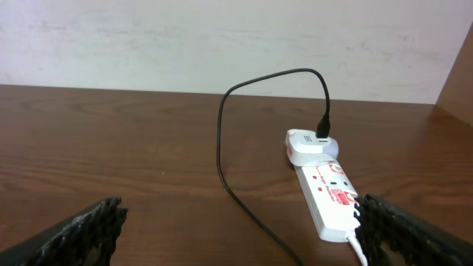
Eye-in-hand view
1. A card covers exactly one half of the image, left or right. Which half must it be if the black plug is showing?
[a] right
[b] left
b
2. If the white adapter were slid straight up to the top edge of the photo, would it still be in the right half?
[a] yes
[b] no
a
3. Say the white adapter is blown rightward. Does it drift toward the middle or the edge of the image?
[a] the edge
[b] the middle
a
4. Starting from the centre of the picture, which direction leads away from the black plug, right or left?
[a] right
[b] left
b
